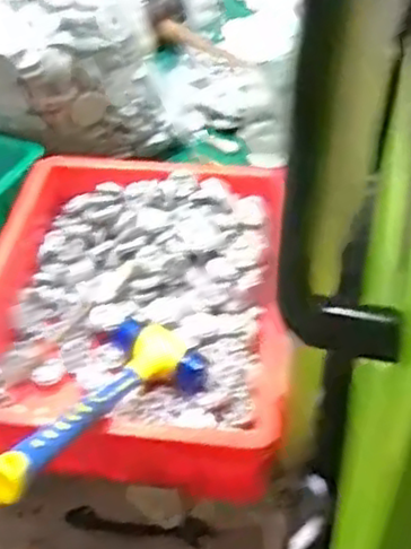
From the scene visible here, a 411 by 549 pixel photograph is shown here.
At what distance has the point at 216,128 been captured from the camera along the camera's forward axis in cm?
101.7

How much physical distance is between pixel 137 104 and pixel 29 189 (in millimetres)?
195

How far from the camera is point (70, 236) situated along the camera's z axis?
2.635 ft

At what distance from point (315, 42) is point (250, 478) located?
412 millimetres

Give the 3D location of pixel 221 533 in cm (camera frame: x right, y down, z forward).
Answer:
(1.7, 28.8, 87.8)

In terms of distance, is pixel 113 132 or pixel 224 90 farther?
pixel 224 90

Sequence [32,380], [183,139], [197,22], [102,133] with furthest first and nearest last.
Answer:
[197,22]
[183,139]
[102,133]
[32,380]

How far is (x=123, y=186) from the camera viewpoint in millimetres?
813

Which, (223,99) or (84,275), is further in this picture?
(223,99)

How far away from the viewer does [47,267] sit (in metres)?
0.78

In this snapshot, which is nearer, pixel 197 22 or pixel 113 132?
pixel 113 132

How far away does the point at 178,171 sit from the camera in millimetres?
815

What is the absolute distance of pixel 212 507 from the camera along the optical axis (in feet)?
2.92

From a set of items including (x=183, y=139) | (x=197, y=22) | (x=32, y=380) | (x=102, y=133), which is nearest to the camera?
(x=32, y=380)

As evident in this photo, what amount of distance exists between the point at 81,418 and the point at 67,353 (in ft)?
0.63

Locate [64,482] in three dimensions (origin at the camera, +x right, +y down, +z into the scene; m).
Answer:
(-0.167, 0.247, 0.918)

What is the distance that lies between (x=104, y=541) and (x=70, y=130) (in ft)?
1.55

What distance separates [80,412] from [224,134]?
0.57 meters

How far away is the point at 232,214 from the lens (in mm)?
787

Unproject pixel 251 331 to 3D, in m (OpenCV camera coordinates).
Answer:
(0.042, 0.053, 0.724)

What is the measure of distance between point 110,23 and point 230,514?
0.56m

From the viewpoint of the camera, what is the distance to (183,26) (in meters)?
1.21

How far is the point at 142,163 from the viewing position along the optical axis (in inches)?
32.24
